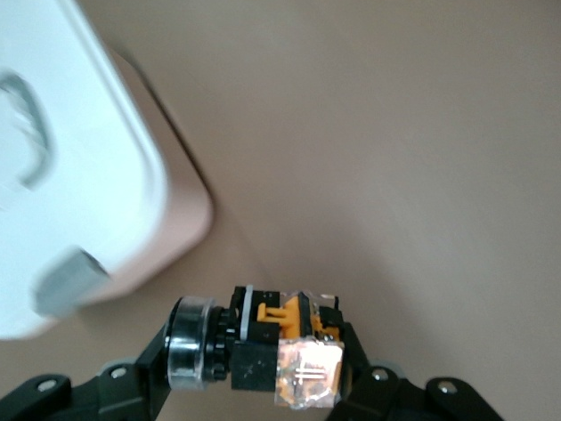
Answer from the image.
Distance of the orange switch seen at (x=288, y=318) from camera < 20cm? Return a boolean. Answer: True
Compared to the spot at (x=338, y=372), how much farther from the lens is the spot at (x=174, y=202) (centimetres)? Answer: Roughly 15.8cm farther from the camera.
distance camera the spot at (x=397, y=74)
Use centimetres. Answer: Looks like 37.3cm.
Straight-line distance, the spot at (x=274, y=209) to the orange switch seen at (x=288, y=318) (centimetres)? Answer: About 27.0cm apart.
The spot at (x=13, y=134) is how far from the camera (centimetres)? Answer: I'd say 31.0cm.
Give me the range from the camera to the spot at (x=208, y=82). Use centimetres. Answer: Its depth is about 44.4cm.
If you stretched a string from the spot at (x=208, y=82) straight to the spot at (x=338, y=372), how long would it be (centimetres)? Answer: They're about 40.7cm apart.
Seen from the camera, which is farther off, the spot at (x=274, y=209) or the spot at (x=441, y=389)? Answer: The farther one is the spot at (x=274, y=209).
